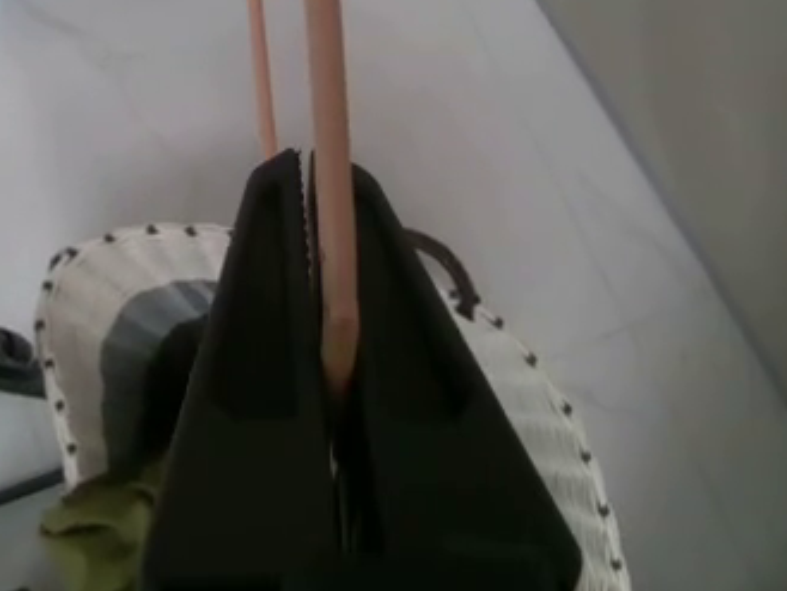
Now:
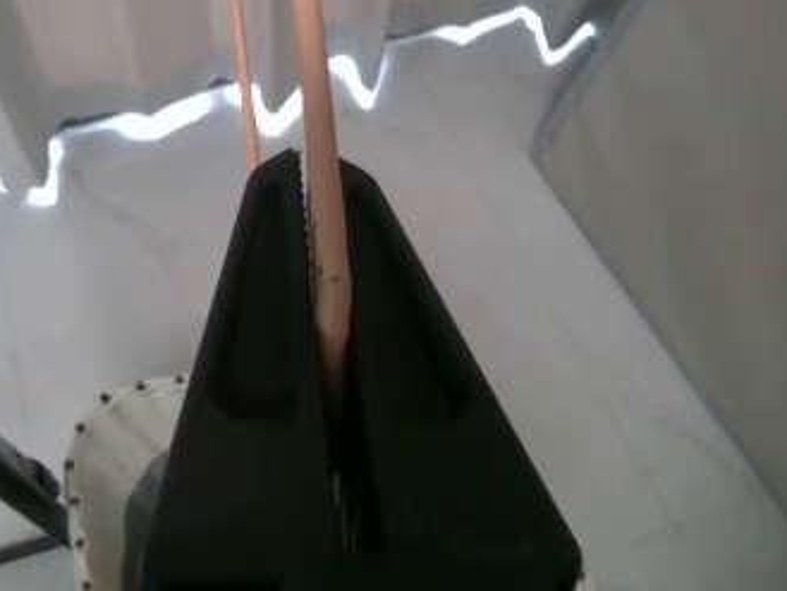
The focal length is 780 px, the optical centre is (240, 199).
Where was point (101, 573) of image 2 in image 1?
[81, 422]
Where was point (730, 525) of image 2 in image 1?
[679, 322]
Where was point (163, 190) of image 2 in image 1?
out of view
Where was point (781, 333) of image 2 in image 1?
[754, 143]
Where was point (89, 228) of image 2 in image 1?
[30, 44]
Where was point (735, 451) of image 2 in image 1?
[690, 253]
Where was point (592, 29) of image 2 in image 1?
out of view
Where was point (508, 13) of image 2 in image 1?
out of view
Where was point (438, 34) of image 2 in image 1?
out of view
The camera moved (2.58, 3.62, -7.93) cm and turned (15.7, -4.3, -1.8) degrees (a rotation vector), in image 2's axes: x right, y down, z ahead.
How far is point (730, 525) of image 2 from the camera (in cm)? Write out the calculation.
In image 1: (679, 322)
Lens distortion: too large to triangulate
Depth by eye ≈ 100.1 cm
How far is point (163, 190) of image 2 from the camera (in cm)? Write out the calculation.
In image 1: out of view, so can't triangulate
Depth by eye ≈ 130.4 cm
